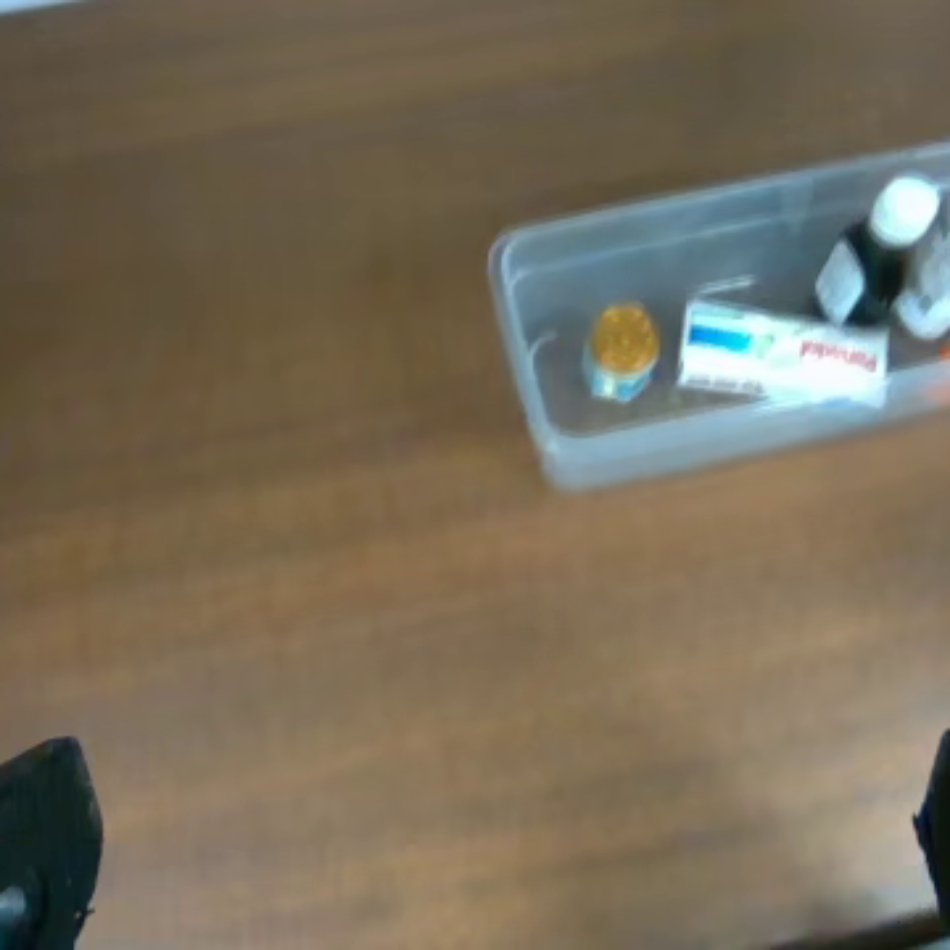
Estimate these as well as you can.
* **the white cap at (906, 207) L/R of the fingertips:** Right
* **vertical error from the tool axis to the white cap at (906, 207), wrist view:** Up by 0.002m
* **measured depth of the white cap at (906, 207):** 0.447m
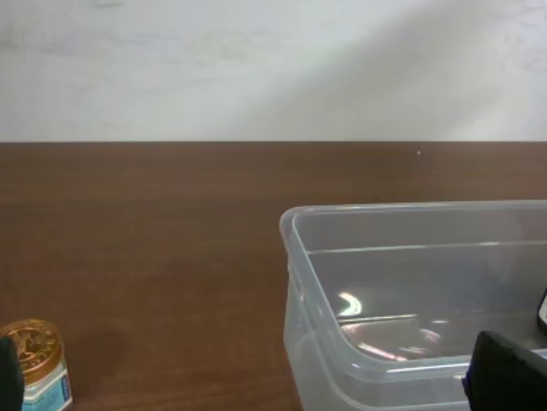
* **the container at (416, 274) L/R of the fingertips:** Right
* **measured depth of the container at (416, 274):** 0.332m
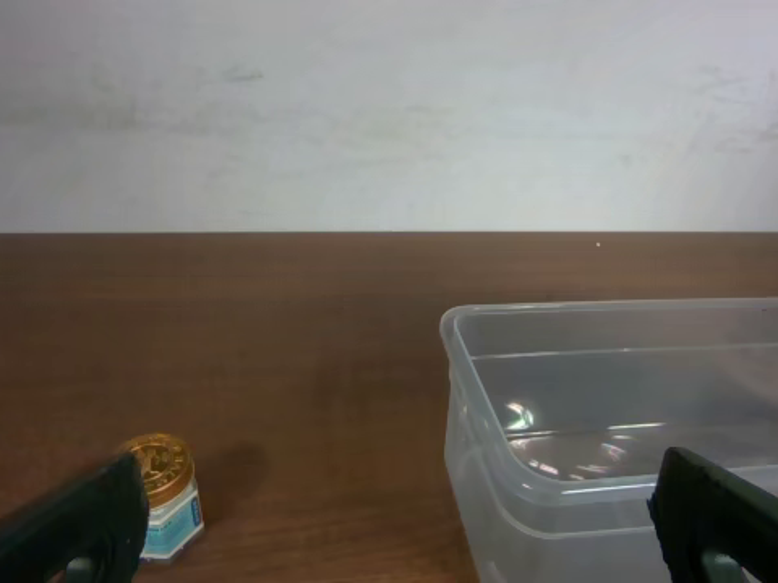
* **the small gold-lidded jar L/R of the fingertips:** Left
* **measured depth of the small gold-lidded jar:** 0.249m
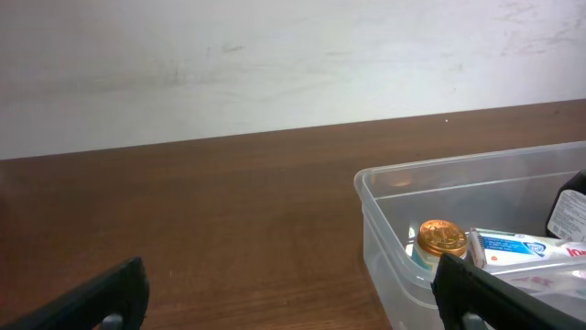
* **the container at (487, 191) L/R of the fingertips:** Right
* **measured depth of the jar:** 0.259m
